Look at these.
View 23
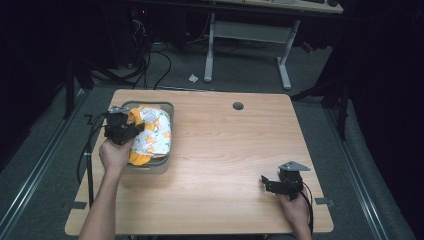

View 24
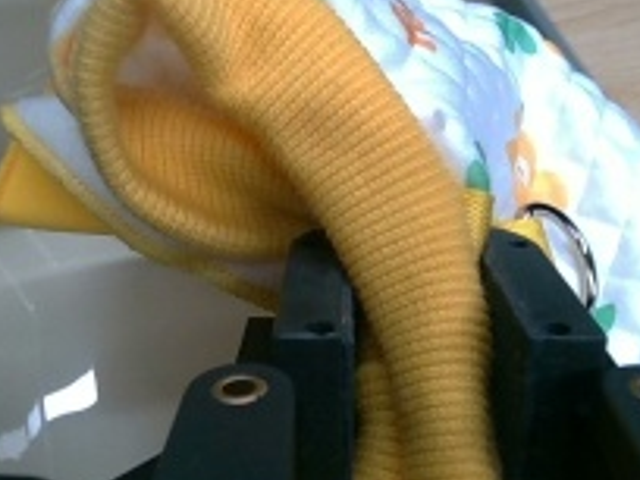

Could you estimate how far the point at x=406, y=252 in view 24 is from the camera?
8.6 cm

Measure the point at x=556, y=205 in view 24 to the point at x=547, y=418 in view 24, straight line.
5.9 cm

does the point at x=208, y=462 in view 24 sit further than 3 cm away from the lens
yes

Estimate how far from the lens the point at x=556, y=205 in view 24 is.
12.5 cm

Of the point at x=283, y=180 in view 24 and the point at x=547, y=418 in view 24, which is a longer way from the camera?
the point at x=283, y=180 in view 24

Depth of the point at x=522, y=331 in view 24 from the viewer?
7.5 cm

